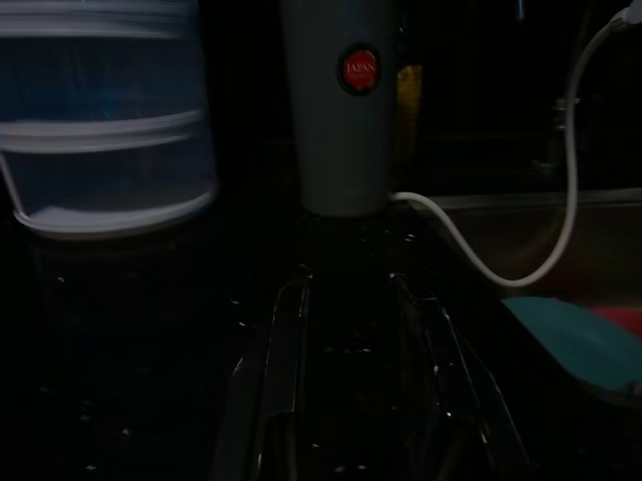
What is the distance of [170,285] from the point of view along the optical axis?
0.334 m

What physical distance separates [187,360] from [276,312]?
194 mm

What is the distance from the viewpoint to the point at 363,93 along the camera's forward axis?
0.387 meters

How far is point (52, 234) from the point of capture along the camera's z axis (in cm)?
40.8

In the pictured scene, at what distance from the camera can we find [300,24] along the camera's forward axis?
1.207 feet

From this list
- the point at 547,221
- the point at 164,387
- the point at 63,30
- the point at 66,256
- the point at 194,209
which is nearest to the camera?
the point at 164,387

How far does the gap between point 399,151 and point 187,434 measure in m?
0.438

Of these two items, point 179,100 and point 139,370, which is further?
point 179,100

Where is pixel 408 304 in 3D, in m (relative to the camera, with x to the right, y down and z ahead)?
(0.021, 0.015, 0.096)

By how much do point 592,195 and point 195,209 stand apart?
0.524m

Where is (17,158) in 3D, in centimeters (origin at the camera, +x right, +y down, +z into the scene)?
(-30.4, -8.4, 38.9)

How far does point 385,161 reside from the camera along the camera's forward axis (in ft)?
1.424

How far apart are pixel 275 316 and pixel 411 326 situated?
29 mm

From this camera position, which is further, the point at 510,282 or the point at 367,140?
the point at 510,282

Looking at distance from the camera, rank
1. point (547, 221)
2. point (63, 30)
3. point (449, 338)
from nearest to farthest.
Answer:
point (449, 338)
point (63, 30)
point (547, 221)

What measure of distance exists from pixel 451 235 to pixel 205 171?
316 millimetres

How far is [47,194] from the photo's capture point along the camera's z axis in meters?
0.419

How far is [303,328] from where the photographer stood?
83 mm

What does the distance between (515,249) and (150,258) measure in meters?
0.459

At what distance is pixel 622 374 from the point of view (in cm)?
39.5

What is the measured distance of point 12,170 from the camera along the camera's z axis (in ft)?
1.291

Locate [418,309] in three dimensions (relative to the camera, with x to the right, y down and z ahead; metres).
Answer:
(0.022, 0.015, 0.090)

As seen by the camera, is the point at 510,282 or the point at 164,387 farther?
the point at 510,282
